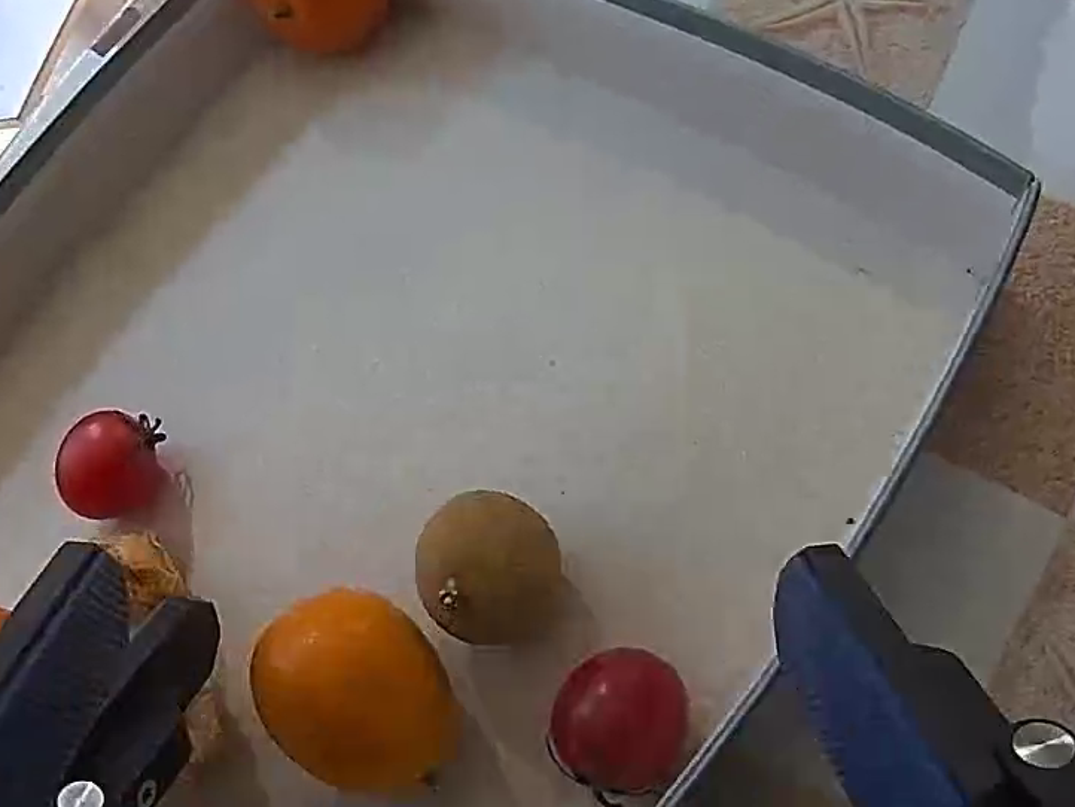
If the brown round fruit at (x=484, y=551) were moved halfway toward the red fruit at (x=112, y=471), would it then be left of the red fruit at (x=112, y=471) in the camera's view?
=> no
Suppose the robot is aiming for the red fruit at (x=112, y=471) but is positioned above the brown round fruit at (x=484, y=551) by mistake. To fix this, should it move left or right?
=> left
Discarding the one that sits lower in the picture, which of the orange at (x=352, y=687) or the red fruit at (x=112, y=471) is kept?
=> the red fruit
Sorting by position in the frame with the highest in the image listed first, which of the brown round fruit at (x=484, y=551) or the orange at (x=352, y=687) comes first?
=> the brown round fruit
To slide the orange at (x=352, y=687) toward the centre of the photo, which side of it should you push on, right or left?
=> left
